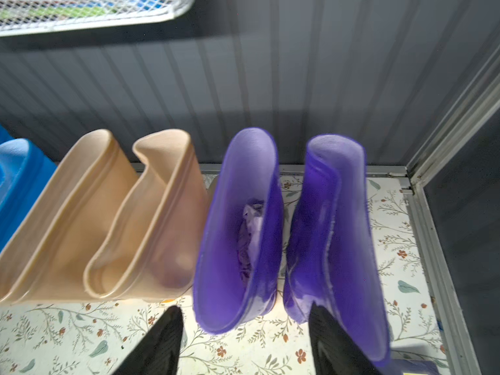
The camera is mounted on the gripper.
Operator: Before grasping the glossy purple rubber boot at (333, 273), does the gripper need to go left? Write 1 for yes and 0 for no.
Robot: 0
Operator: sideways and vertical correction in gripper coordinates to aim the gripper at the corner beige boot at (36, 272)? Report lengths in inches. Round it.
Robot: 7 inches to the left; 2 inches down
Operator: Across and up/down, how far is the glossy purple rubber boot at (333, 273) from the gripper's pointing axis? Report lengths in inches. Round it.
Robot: 2 inches to the right; 1 inch down
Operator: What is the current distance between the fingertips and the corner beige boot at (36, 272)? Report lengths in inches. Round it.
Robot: 8 inches
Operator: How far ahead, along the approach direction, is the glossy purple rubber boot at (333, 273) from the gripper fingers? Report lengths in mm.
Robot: 49 millimetres
